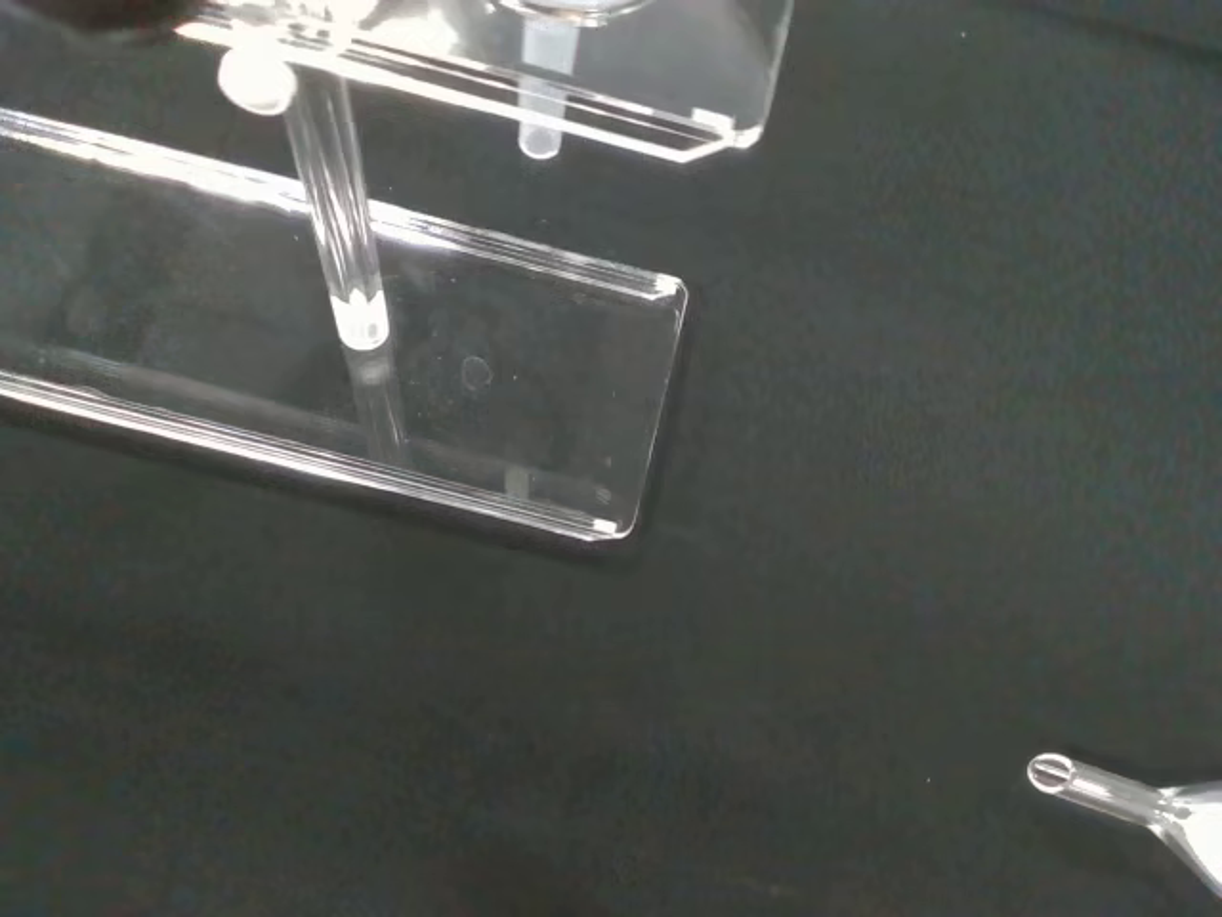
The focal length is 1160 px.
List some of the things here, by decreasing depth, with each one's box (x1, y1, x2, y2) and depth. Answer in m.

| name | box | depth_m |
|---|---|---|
| clear acrylic rack | [0, 0, 790, 543] | 0.385 |
| clear glass tube | [284, 71, 390, 352] | 0.279 |
| clear glass tube | [519, 17, 580, 160] | 0.207 |

